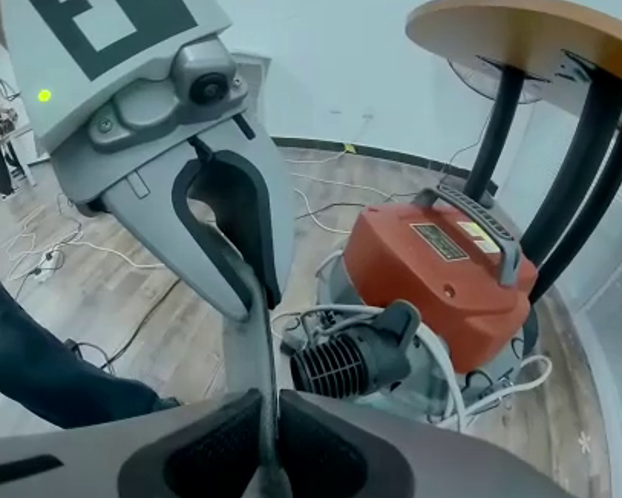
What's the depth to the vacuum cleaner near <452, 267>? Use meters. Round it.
0.20 m.
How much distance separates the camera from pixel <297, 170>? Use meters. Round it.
Looks like 1.55 m.
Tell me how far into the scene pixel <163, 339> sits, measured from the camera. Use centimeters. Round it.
53 cm.
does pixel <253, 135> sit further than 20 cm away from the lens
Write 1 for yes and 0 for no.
0
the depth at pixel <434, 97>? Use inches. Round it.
The depth is 61 in.
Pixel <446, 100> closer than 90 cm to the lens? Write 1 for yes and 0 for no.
0
